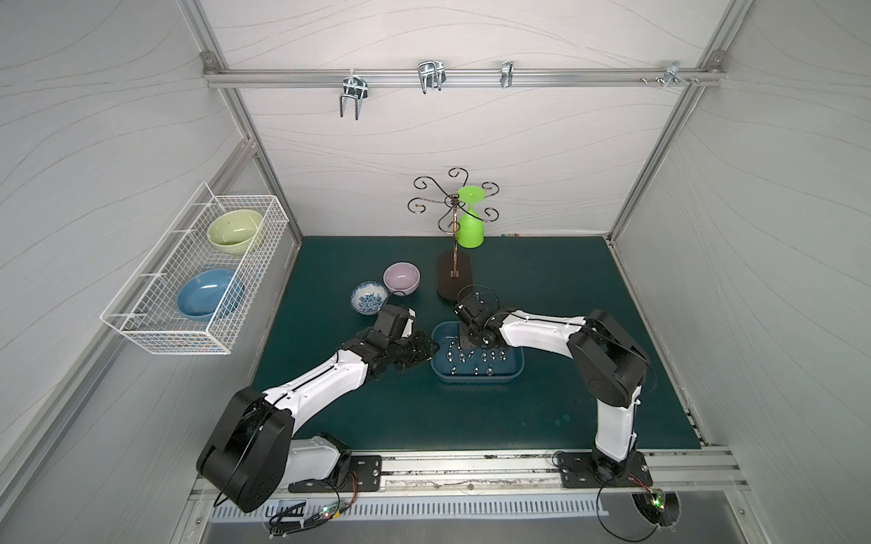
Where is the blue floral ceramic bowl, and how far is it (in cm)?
(369, 297), 105.3 cm
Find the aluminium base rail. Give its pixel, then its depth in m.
(641, 473), 0.751 m
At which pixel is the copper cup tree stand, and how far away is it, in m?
(456, 267), 1.078 m
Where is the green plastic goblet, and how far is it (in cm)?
(470, 227), 94.7 cm
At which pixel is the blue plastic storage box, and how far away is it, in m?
(453, 361), 0.912 m
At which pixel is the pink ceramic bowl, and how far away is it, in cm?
(400, 278), 107.0 cm
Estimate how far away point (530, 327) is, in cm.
62.0
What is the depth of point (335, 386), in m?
0.537
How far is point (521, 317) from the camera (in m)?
0.656
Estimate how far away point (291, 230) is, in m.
1.198
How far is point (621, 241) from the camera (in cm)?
124.6
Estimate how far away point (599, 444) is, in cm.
65.1
